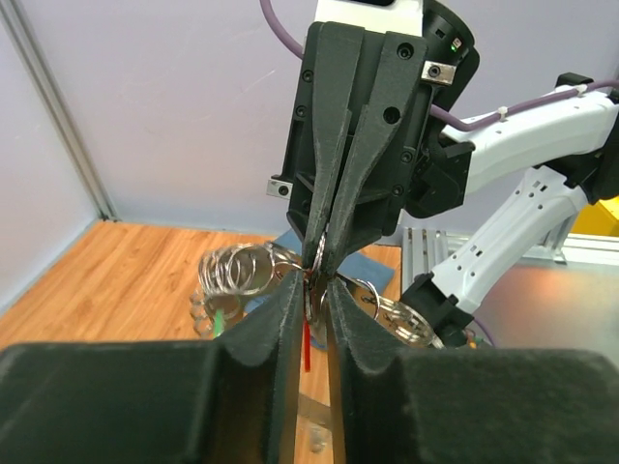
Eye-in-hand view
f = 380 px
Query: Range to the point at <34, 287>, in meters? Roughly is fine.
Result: approximately 0.73 m
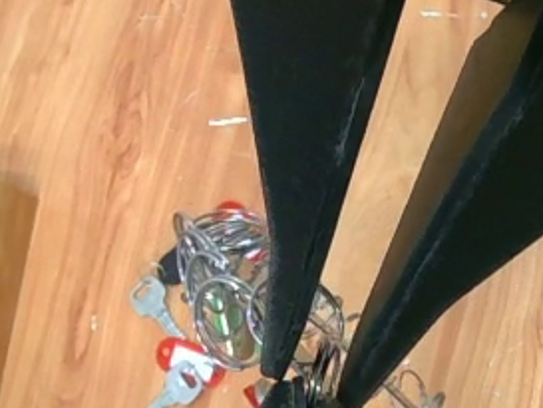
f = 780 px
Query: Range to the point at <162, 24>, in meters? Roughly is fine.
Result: approximately 0.55 m
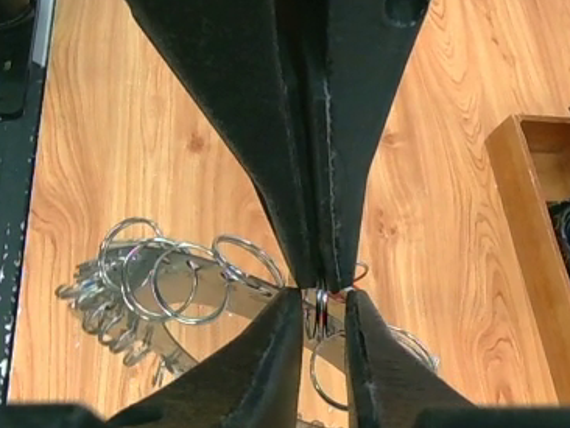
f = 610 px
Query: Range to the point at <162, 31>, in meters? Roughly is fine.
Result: approximately 0.08 m
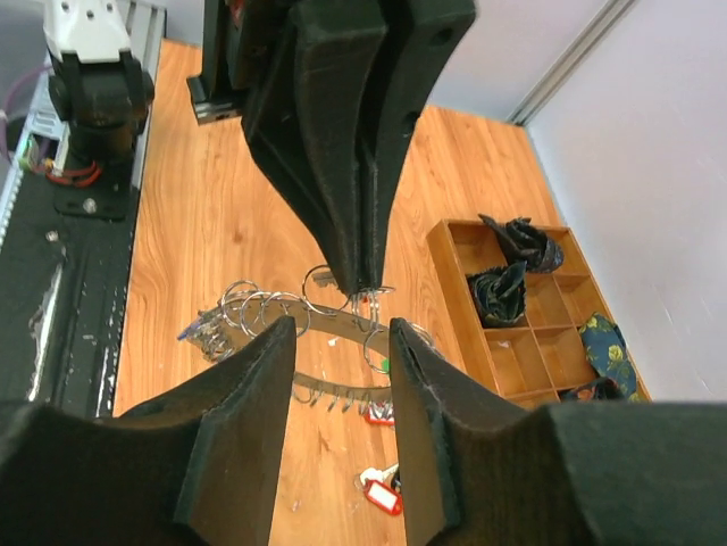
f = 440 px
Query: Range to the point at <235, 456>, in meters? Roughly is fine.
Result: approximately 0.08 m
